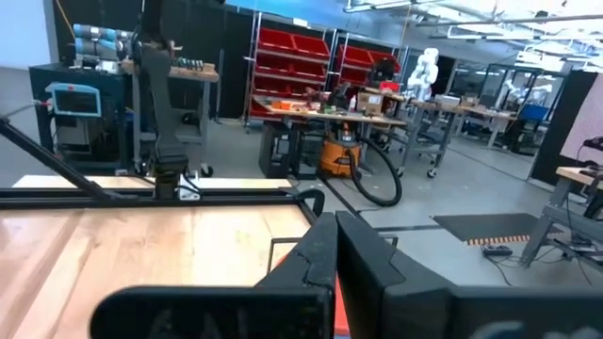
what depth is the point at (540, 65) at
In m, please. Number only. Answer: 5.319
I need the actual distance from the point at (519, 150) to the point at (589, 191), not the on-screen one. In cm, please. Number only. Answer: 442.4
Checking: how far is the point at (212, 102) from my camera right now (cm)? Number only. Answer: 443.7
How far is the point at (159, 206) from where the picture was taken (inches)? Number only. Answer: 30.0
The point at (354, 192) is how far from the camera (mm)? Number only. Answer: 3172
